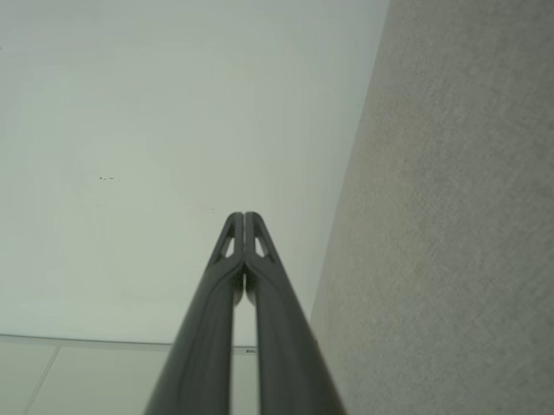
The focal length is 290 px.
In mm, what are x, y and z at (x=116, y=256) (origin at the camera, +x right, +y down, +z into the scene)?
(-463, 143, 765)

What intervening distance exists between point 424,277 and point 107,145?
0.626 m

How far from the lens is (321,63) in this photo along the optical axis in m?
0.517

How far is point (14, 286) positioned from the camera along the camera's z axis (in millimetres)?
801

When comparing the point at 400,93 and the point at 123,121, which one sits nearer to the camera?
the point at 400,93

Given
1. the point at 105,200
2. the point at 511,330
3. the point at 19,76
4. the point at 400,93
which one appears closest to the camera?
the point at 511,330

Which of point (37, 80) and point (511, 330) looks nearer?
point (511, 330)

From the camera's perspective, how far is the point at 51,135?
0.550 meters

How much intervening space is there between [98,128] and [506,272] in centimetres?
66.6

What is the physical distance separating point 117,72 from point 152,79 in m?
0.067

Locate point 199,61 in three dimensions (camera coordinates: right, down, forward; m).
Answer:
(-0.142, -0.268, 0.498)

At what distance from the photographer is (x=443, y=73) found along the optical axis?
201 millimetres

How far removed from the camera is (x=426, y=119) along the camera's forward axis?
0.219m

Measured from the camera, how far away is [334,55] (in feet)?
1.678

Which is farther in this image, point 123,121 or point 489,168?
point 123,121

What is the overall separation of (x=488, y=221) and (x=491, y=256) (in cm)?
1.9

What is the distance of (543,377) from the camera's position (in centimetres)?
13.8

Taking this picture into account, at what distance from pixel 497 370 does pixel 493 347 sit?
0.038 ft

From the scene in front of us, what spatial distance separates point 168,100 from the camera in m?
0.532

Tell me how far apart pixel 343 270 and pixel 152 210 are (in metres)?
0.500

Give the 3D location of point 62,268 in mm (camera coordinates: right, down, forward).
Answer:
(-652, 186, 776)

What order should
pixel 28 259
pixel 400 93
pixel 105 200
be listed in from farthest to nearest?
pixel 28 259 → pixel 105 200 → pixel 400 93

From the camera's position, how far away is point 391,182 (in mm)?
268
